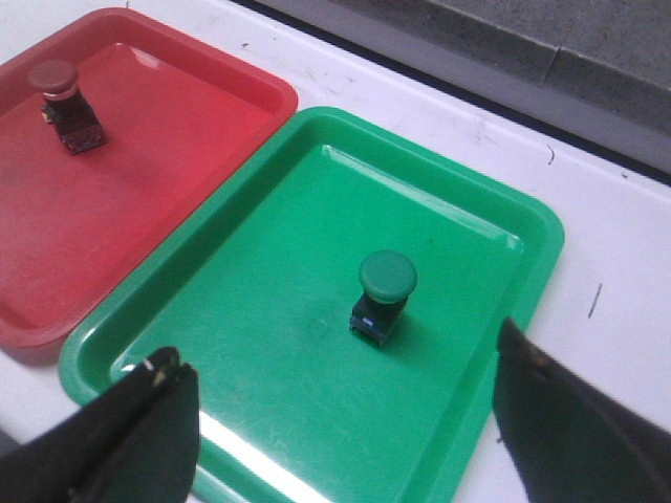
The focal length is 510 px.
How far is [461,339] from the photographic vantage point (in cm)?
39.2

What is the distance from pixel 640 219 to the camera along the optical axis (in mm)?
475

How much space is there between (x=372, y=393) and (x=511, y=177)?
0.843 feet

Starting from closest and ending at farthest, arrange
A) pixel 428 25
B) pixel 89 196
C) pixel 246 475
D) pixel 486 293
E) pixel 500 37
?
pixel 246 475 < pixel 486 293 < pixel 89 196 < pixel 500 37 < pixel 428 25

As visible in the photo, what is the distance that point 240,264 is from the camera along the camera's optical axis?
41.6cm

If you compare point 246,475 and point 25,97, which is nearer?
point 246,475

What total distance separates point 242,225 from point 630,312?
1.060 ft

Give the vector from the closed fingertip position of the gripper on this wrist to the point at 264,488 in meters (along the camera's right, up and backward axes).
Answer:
(-0.045, -0.124, -0.208)

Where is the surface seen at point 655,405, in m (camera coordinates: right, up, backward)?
(0.232, -0.119, -0.374)

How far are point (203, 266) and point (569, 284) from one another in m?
0.299

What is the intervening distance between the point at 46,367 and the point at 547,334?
1.197 feet

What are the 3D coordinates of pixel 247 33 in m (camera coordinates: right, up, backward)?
(-0.097, 0.238, -0.599)

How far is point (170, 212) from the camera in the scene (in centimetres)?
40.8

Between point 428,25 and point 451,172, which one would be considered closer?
point 451,172

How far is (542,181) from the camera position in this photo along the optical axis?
0.495m

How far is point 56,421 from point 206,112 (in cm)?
30.5

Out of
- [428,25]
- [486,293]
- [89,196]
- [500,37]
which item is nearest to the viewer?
[486,293]

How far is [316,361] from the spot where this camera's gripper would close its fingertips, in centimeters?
26.5

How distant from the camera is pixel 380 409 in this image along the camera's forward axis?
1.174 ft

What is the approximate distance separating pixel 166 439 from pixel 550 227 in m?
0.390

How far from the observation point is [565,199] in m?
0.483

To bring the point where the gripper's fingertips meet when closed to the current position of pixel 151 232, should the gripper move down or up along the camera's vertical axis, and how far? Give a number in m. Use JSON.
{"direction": "up", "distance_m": 0.037}

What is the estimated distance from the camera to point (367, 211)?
1.503ft

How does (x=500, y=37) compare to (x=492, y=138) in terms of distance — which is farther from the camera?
(x=492, y=138)

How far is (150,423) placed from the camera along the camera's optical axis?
0.301 feet

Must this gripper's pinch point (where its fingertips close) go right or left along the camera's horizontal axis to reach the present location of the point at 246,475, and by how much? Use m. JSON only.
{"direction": "left", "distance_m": 0.057}

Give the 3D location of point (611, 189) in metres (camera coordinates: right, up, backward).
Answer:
(0.265, 0.048, -0.495)
